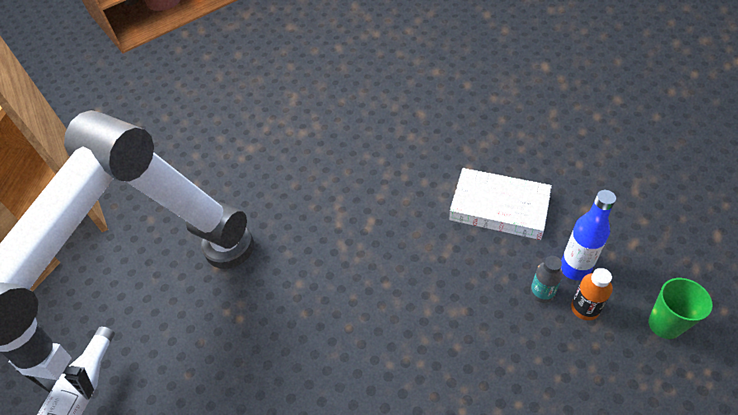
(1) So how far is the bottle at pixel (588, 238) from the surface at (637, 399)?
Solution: About 0.287 metres.
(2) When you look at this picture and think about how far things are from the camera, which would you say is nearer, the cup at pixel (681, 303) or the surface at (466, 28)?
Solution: The cup at pixel (681, 303).
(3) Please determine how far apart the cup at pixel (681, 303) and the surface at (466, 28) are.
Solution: About 0.968 metres.
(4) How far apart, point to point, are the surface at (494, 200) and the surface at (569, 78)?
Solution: About 0.493 metres.
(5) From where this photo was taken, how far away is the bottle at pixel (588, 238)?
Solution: About 0.987 metres.
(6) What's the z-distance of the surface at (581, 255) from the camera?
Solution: About 1.029 metres.
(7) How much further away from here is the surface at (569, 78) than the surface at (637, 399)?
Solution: About 0.501 metres.
